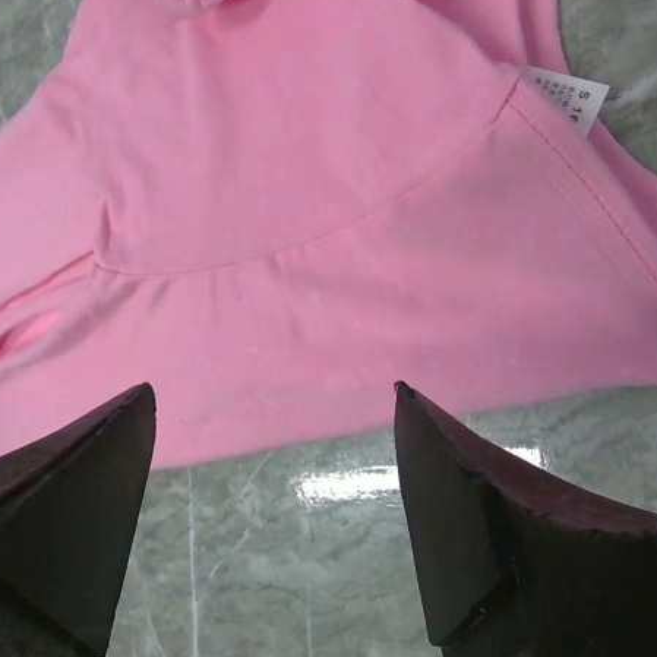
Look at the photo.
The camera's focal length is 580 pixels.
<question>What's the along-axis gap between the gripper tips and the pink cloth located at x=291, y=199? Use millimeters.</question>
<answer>112 mm</answer>
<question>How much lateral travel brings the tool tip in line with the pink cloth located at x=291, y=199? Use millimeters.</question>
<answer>right: 4 mm</answer>
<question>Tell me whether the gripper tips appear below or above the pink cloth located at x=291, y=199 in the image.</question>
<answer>below</answer>
